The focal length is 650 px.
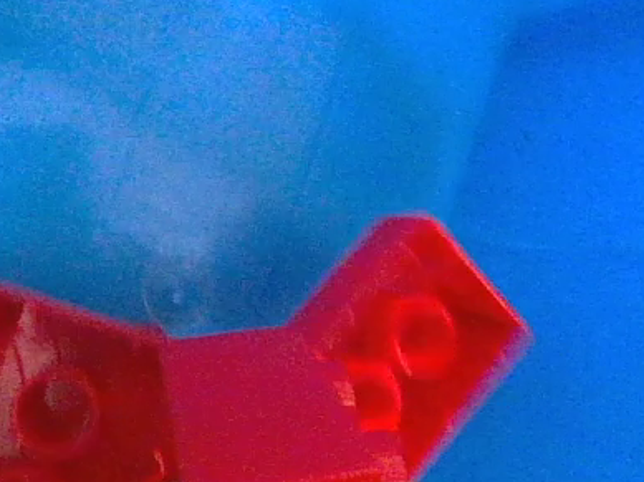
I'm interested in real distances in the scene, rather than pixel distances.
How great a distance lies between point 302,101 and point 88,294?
0.217 ft

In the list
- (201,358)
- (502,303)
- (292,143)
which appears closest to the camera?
(201,358)

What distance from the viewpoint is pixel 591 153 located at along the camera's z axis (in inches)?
5.64

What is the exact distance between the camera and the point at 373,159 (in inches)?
6.47

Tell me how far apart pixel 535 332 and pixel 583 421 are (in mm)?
23

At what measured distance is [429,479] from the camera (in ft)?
0.491

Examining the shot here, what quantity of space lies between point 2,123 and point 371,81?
0.085 m

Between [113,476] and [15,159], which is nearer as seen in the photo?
[113,476]

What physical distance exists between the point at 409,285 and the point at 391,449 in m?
0.043

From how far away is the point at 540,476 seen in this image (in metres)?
0.126

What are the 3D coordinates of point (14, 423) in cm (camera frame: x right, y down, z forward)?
(-4.8, 2.8, 9.6)

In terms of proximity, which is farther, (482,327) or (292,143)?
(292,143)

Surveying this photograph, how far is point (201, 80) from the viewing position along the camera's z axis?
14.5 centimetres

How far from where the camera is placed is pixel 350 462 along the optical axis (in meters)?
0.066

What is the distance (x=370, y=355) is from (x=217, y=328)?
0.050m

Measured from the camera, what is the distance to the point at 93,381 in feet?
0.325

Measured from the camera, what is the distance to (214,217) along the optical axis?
0.149 meters

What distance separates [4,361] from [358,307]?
0.059 meters

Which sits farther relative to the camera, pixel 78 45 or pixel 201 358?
pixel 78 45

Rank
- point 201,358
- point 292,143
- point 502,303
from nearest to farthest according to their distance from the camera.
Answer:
point 201,358
point 502,303
point 292,143

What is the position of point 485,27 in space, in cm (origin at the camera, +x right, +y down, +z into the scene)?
(4.2, -5.5, 17.4)

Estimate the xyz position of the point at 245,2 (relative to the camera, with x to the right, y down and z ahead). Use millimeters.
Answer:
(-17, -53, 147)

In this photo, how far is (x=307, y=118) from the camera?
0.512 ft
